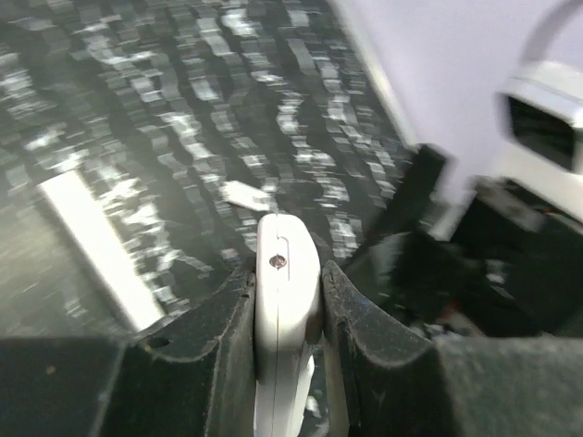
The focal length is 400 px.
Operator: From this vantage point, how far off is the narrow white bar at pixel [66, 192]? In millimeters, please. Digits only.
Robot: 339
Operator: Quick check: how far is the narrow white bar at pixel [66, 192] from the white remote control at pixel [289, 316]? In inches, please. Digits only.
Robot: 12.1
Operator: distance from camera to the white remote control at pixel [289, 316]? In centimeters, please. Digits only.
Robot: 10.9
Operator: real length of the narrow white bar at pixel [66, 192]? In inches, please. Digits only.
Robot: 5.9
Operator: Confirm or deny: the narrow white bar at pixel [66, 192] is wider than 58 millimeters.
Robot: no
